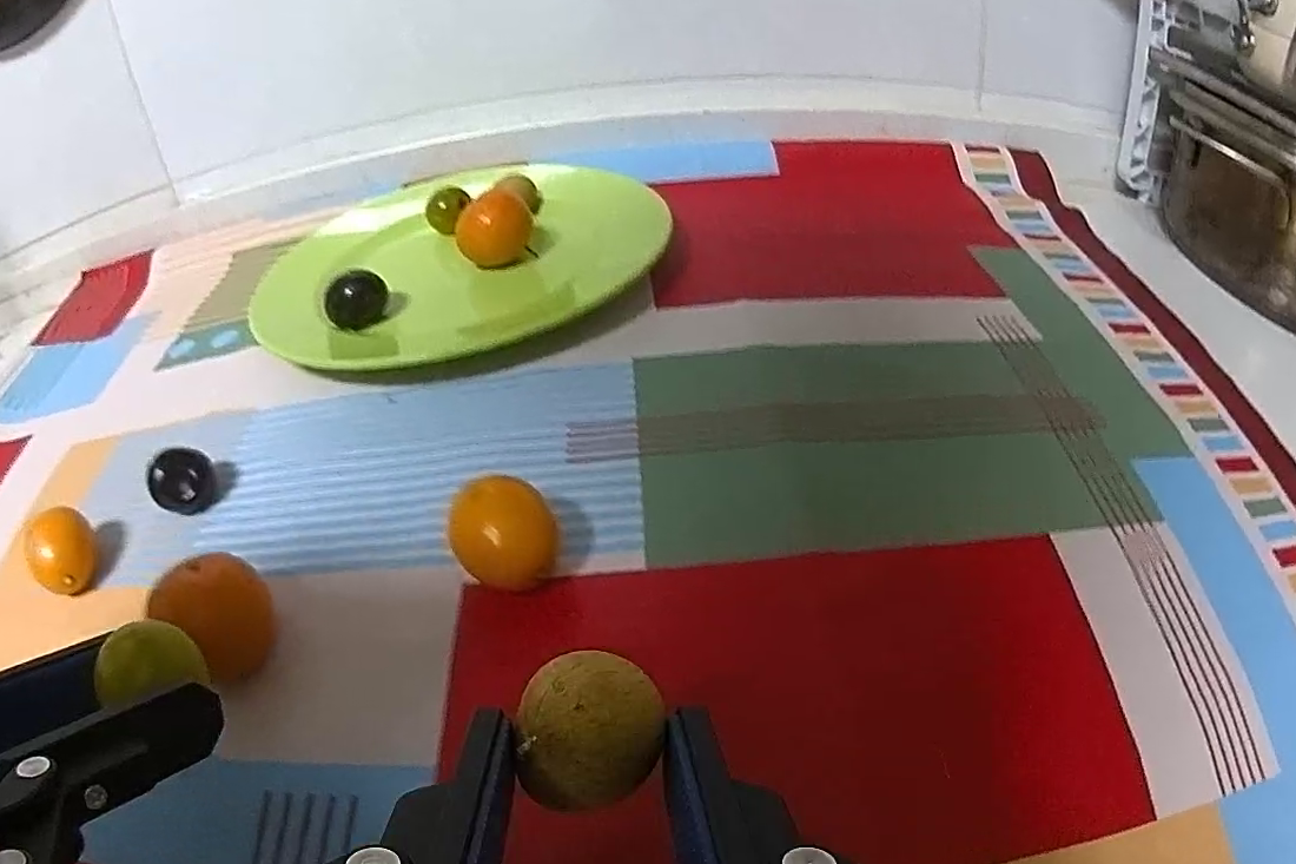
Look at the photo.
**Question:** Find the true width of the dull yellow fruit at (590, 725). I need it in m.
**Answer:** 0.023 m

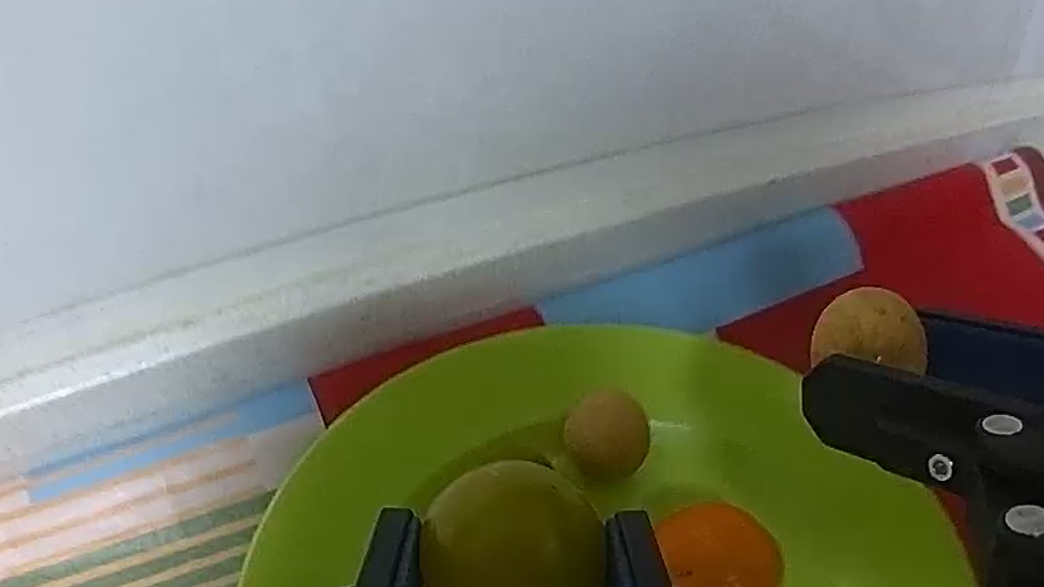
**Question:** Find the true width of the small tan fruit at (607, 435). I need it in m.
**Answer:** 0.027 m

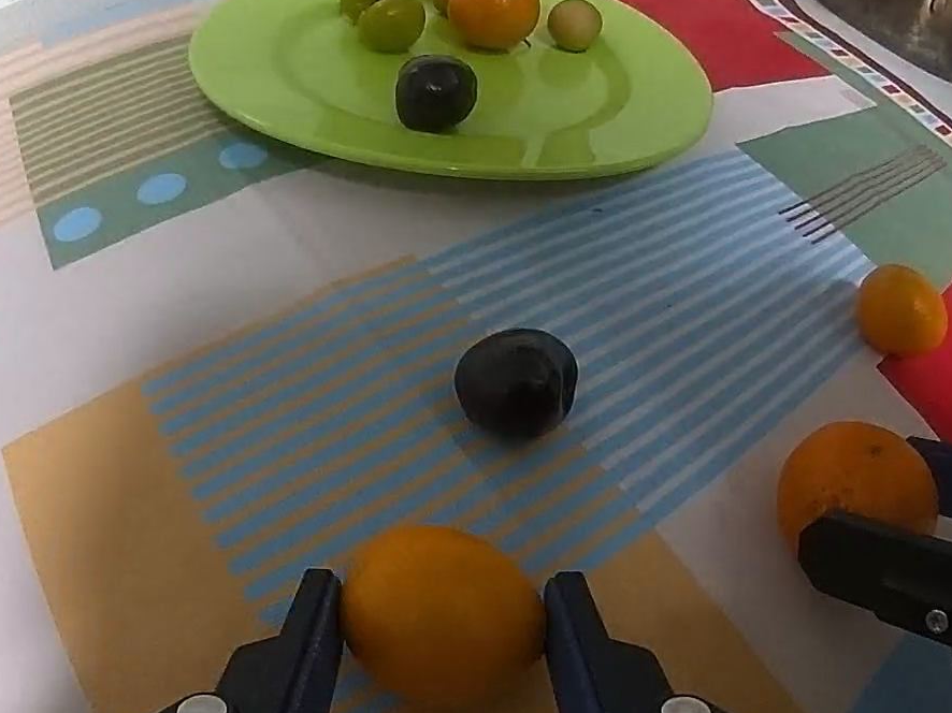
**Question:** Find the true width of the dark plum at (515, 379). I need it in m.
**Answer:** 0.028 m

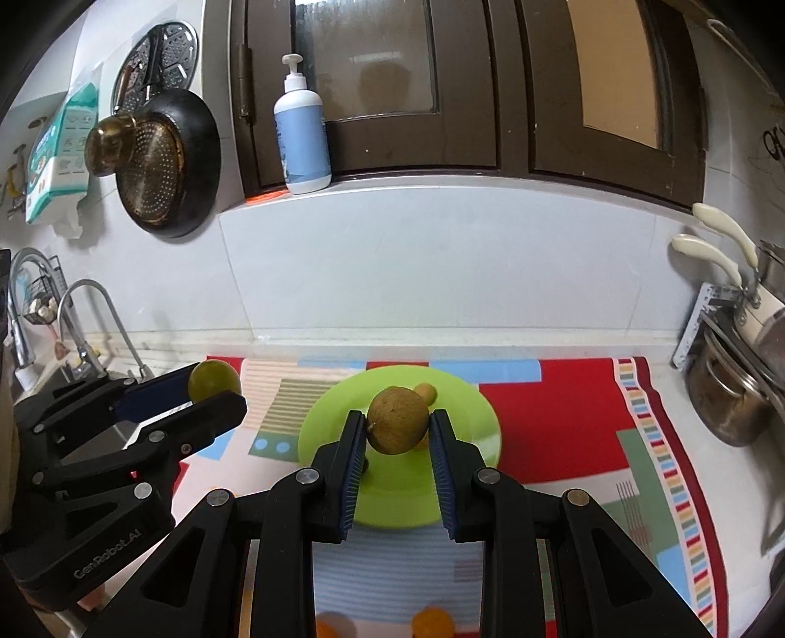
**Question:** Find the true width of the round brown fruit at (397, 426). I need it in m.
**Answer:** 0.023 m

